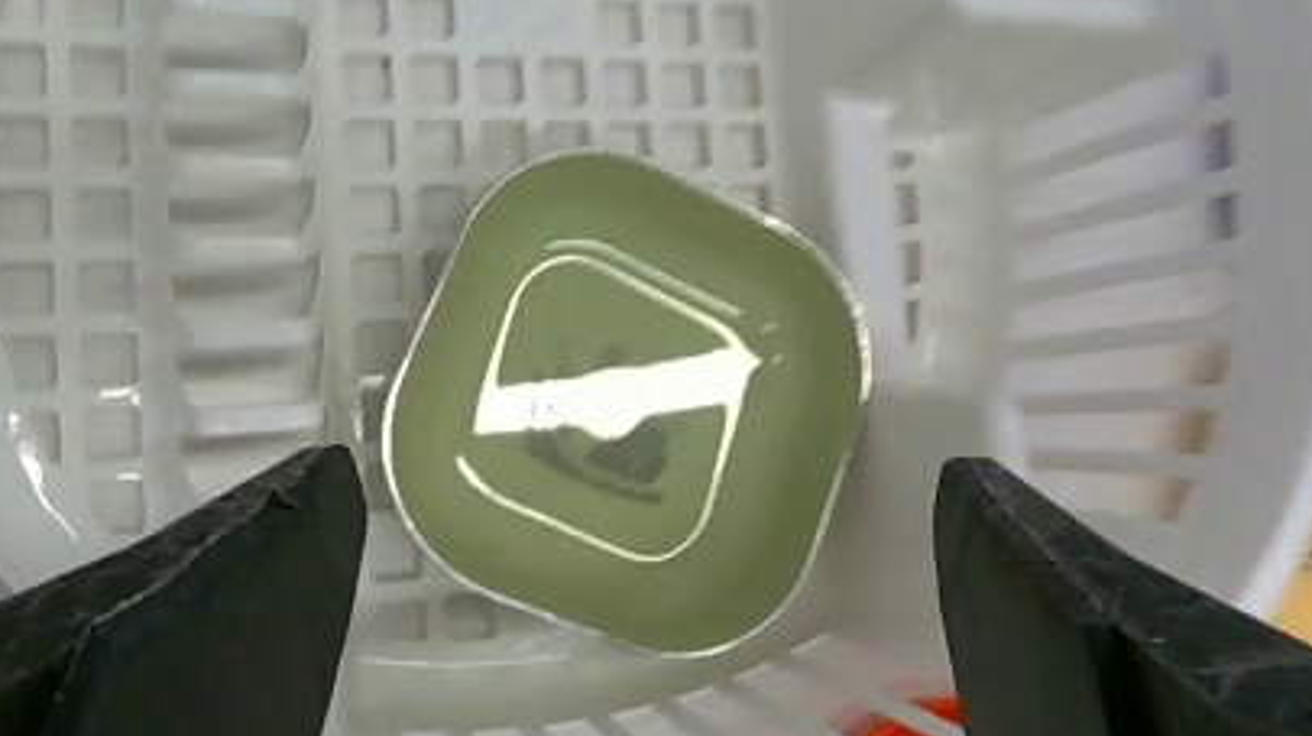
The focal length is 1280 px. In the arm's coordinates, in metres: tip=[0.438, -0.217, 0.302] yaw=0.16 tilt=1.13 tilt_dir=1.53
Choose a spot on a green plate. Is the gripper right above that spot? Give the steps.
Green plate: pixel (626, 397)
Spot straight below the gripper: (336, 553)
Offset right in the image ≈ 0.079 m
Offset up in the image ≈ 0.047 m
Image right, in the arm's axes = (cos(yaw), sin(yaw)) = (cos(0.16), sin(0.16)) = (0.987, 0.159)
Image up, in the arm's axes = (-sin(yaw), cos(yaw)) = (-0.159, 0.987)
Move = offset right × image right + offset up × image up = 0.079 × (0.987, 0.159) + 0.047 × (-0.159, 0.987) = (0.071, 0.059) m
Target = tip + move = (0.438, -0.217) + (0.071, 0.059) = (0.509, -0.158) m
Length of the move = √(0.071² + 0.059²) = 0.092 m
Lined up (within 0.02 m)? 0.092 ≥ 0.02, so no
